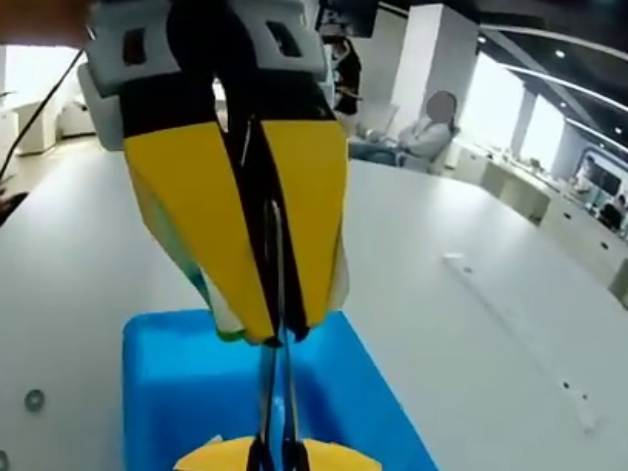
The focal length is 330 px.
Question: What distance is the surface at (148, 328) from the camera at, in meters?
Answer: approx. 0.143 meters

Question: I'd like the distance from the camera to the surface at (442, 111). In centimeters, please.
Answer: approx. 219.6 centimeters

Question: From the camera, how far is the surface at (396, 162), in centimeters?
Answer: approx. 217.7 centimeters

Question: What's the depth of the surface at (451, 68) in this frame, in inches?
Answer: approx. 139.3 inches

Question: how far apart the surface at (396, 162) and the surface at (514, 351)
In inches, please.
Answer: approx. 80.3 inches

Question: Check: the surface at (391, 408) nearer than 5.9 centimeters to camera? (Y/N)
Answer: N

